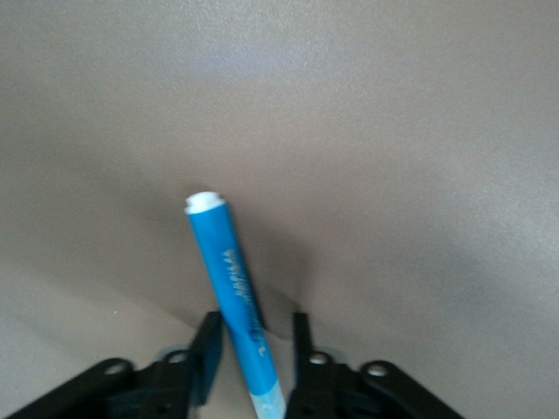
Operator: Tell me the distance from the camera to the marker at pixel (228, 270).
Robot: About 13.4 cm.
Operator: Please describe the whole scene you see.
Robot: A plain, softly lit greyish surface fills most of the view. Two black gripper fingers reach in from the bottom edge, and a blue marker with a white end and pale lettering sits by the gap between them. Soft shadows fall across the surface around them.
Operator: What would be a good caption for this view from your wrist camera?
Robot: A blue marker with a white end lies near two black gripper fingers on a plain grey surface.
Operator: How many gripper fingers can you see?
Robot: Two
